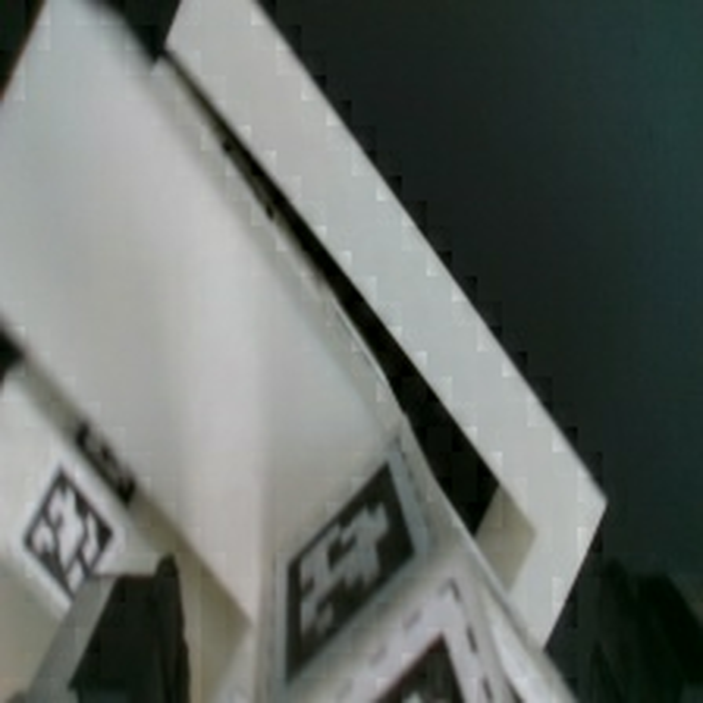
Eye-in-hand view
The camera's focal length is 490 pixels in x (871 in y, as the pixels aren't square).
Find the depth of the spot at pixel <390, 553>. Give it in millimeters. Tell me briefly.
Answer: The camera is 64 mm from the spot at pixel <390, 553>.
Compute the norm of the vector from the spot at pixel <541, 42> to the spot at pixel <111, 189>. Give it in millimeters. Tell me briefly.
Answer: Approximately 158 mm.
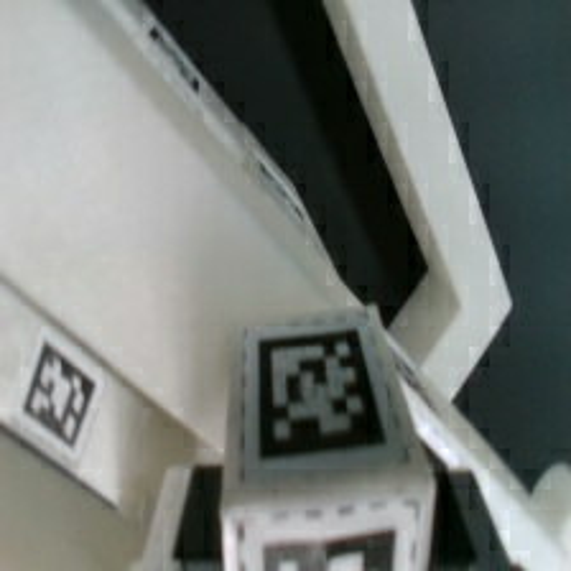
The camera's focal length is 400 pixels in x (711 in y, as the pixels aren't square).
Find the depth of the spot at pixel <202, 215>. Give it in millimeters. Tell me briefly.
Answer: The camera is 99 mm from the spot at pixel <202, 215>.
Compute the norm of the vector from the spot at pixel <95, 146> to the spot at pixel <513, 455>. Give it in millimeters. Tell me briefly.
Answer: Approximately 250 mm.
